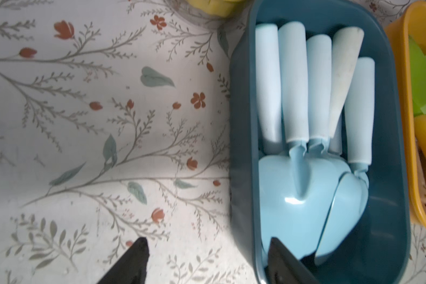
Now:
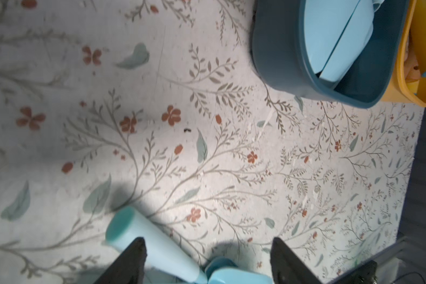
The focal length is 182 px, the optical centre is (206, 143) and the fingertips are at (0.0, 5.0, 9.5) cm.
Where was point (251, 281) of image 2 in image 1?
out of view
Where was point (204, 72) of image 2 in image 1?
[185, 275]
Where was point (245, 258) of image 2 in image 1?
out of view
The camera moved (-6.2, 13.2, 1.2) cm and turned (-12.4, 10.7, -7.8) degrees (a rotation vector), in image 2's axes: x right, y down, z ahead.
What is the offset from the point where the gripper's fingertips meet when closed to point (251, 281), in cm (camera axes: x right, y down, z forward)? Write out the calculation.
Same point in image 1: out of view, so can't triangulate
Depth by eye ≈ 20.1 cm
Right of the camera ≈ 5.0 cm
Down from the camera ≈ 14.4 cm
Offset = (right, down, depth) - fingertips = (5.0, 14.4, 20.1) - (0.0, 5.0, 9.5) = (5.0, 9.4, 10.6) cm
Is that point where the fingertips would close? no
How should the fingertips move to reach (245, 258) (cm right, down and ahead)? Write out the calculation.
Same point in image 1: out of view, so can't triangulate
Depth by eye ≈ 23.1 cm
Right of the camera ≈ 5.0 cm
Down from the camera ≈ 13.7 cm
Offset = (right, down, depth) - fingertips = (5.0, 13.7, 23.1) - (0.0, 5.0, 9.5) = (5.0, 8.7, 13.6) cm
Is that point where the fingertips would close? no
